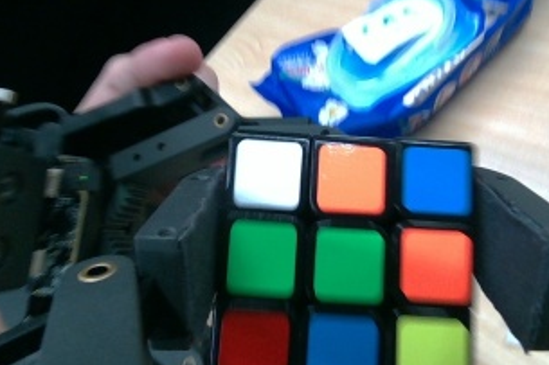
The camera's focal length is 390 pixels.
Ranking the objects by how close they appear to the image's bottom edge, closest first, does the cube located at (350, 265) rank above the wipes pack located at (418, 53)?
yes
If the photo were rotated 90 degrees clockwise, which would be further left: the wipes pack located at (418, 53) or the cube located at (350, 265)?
the cube
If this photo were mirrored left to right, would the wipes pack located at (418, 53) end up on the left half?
yes
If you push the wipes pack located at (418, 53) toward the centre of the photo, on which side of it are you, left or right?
right
